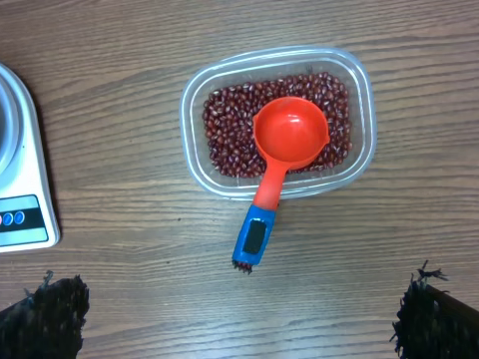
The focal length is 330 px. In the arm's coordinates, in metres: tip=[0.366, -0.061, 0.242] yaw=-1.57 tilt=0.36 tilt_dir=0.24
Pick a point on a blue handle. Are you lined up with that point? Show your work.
Blue handle: pixel (253, 237)
Where the gripper would land: (267, 205)
Error right in the picture ≈ -0.010 m
Error up in the picture ≈ -0.025 m
Picture right, in the arm's axes = (cos(yaw), sin(yaw)) = (cos(-1.57), sin(-1.57)) = (0.001, -1.000)
Picture up, in the arm's axes = (-sin(yaw), cos(yaw)) = (1.000, 0.001)
Move = error right × picture right + error up × picture up = -0.010 × (0.001, -1.000) + (-0.025) × (1.000, 0.001) = (-0.025, 0.010) m
Target = tip + move = (0.366, -0.061) + (-0.025, 0.010) = (0.341, -0.051) m
Length of the move = √((-0.025)² + 0.010²) = 0.027 m
Lined up (within 0.02 m)? 0.027 ≥ 0.02, so no
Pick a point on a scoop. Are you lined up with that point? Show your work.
Scoop: pixel (288, 121)
Where the gripper would land: (267, 205)
Error right in the picture ≈ 0.017 m
Error up in the picture ≈ 0.070 m
Picture right, in the arm's axes = (cos(yaw), sin(yaw)) = (cos(-1.57), sin(-1.57)) = (0.001, -1.000)
Picture up, in the arm's axes = (-sin(yaw), cos(yaw)) = (1.000, 0.001)
Move = error right × picture right + error up × picture up = 0.017 × (0.001, -1.000) + 0.070 × (1.000, 0.001) = (0.070, -0.017) m
Target = tip + move = (0.366, -0.061) + (0.070, -0.017) = (0.436, -0.078) m
Length of the move = √(0.070² + (-0.017)²) = 0.072 m
Lined up (within 0.02 m)? 0.072 ≥ 0.02, so no
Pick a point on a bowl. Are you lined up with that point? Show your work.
Bowl: pixel (268, 64)
Where the gripper would land: (267, 205)
Error right in the picture ≈ -0.001 m
Error up in the picture ≈ 0.115 m
Picture right, in the arm's axes = (cos(yaw), sin(yaw)) = (cos(-1.57), sin(-1.57)) = (0.001, -1.000)
Picture up, in the arm's axes = (-sin(yaw), cos(yaw)) = (1.000, 0.001)
Move = error right × picture right + error up × picture up = -0.001 × (0.001, -1.000) + 0.115 × (1.000, 0.001) = (0.115, 0.001) m
Target = tip + move = (0.366, -0.061) + (0.115, 0.001) = (0.481, -0.060) m
Length of the move = √(0.115² + 0.001²) = 0.115 m
Lined up (within 0.02 m)? 0.115 ≥ 0.02, so no
